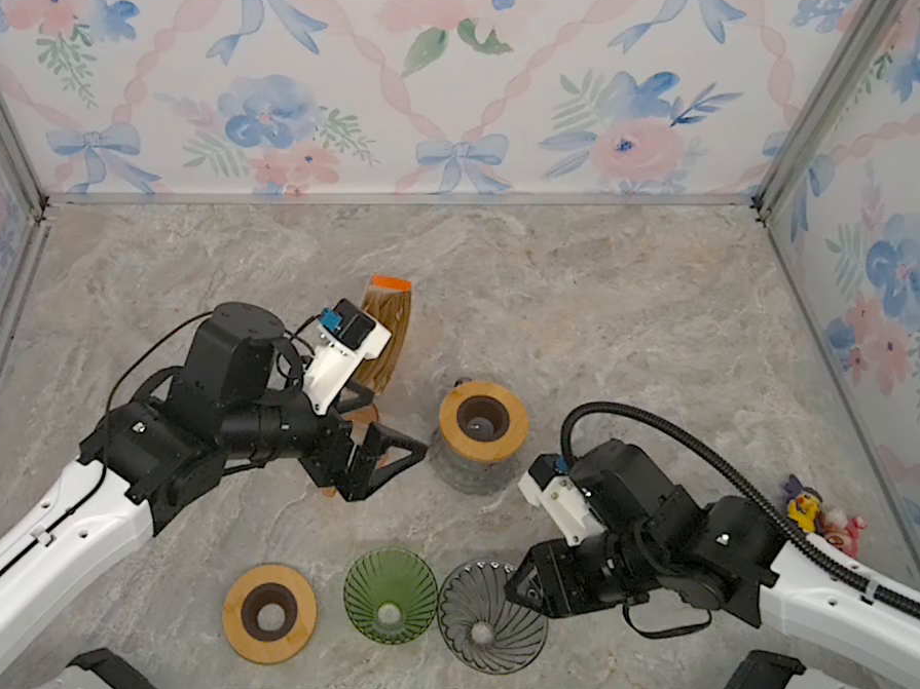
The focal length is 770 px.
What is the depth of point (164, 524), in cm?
54.8
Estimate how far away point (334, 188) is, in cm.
127.8
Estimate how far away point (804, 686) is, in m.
0.646
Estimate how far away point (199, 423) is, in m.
0.576
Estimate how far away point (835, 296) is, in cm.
111.7
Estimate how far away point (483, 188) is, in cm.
128.9
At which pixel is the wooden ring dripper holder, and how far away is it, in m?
(502, 447), 0.852 m
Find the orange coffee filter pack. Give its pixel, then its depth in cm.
(388, 301), 101.0 cm
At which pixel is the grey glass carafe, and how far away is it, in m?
(468, 474), 0.897 m
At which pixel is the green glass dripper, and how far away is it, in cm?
(391, 597), 83.2 cm
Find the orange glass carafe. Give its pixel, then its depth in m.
(362, 423), 0.639 m
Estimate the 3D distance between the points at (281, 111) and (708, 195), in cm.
72.8
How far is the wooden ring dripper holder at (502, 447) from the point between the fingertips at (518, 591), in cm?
14.9
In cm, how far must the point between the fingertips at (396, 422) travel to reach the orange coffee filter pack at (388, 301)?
30.8
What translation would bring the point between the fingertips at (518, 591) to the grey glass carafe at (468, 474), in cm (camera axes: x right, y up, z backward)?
-3.6, 9.2, -11.0
